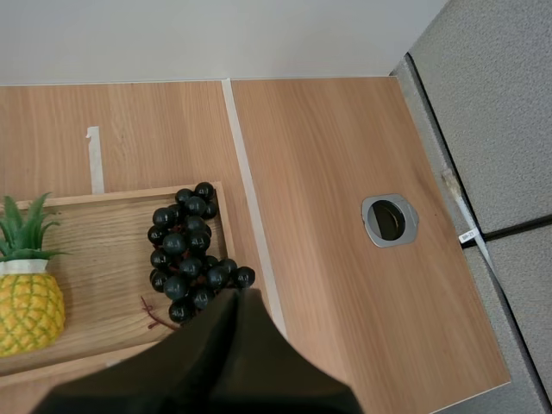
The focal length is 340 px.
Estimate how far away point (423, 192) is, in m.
0.470
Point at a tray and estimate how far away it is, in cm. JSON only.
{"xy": [102, 278], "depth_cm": 33.0}
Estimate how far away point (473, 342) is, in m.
0.414
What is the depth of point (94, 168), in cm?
37.0
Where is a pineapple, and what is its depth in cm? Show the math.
Pixel: (31, 297)
Edge pixels: (32, 203), (32, 349)
Apparent span = 349 - 203 = 146 px
Actual span: about 12.3 cm
Depth = focal length * actual span / apparent span = 340 * 12.3 / 146 = 28.6 cm
